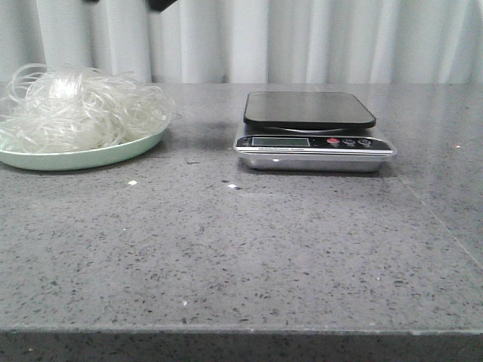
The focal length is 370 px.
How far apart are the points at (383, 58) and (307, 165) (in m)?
0.520
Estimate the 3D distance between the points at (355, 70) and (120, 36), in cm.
49.9
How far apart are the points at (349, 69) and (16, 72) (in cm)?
70.3
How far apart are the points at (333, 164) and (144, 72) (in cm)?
55.9
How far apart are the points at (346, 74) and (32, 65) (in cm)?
68.5
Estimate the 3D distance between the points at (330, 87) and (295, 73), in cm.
8.3
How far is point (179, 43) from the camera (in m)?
0.785
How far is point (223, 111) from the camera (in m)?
0.862
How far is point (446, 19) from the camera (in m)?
0.749
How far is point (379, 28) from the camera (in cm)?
73.1
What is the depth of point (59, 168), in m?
0.334
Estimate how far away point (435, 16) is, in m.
0.771
